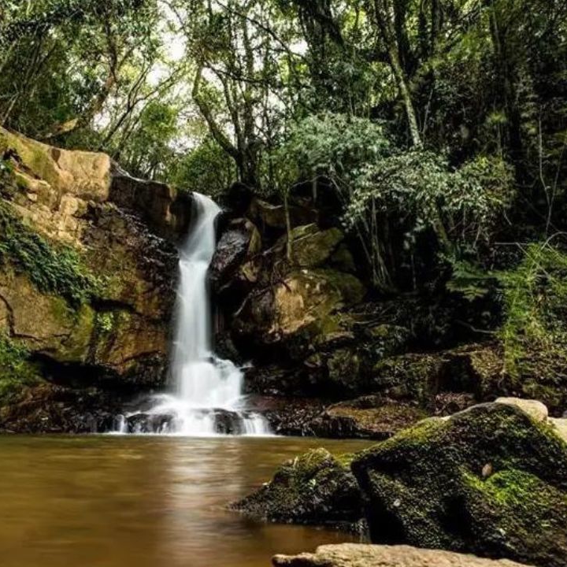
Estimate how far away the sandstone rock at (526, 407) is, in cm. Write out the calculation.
Endpoints: (496, 398), (547, 420)
Real size ≈ 39.4 cm
Size in the image = √((547 − 496)² + (420 − 398)²) = 56 px
Focal length ≈ 560 px
Depth = focal length × real size ÷ size in the image = 560 × 39.4 ÷ 56 = 394.0 cm
